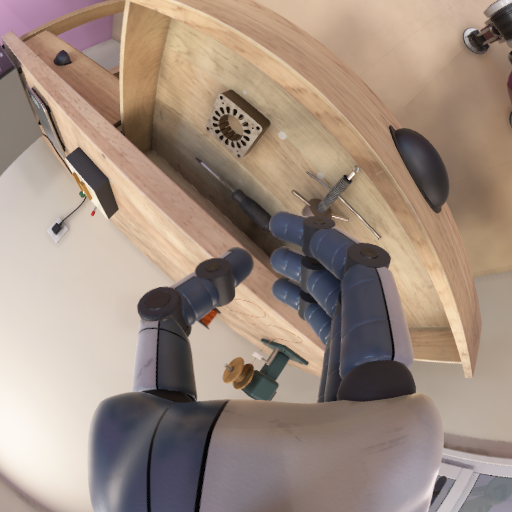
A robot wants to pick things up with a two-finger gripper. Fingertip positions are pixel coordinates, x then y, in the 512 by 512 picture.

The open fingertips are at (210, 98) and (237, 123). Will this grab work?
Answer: Yes

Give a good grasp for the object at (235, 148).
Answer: [[239, 124], [259, 102]]

